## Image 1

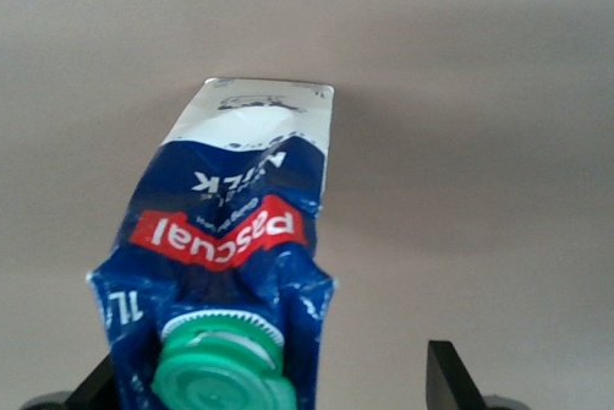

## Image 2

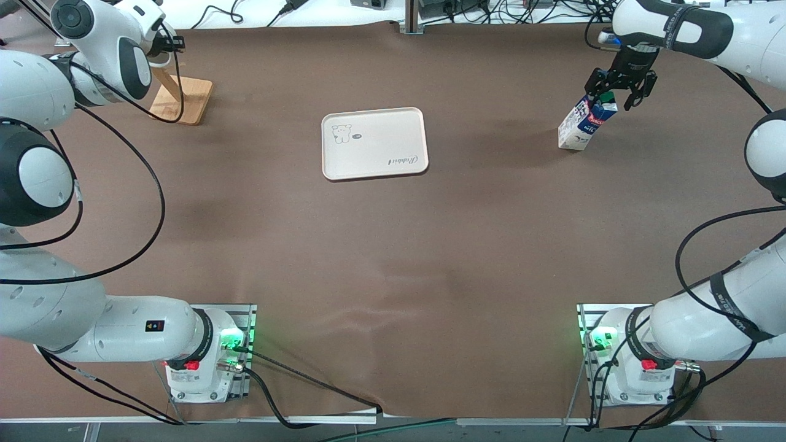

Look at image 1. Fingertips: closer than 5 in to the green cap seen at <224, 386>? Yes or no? yes
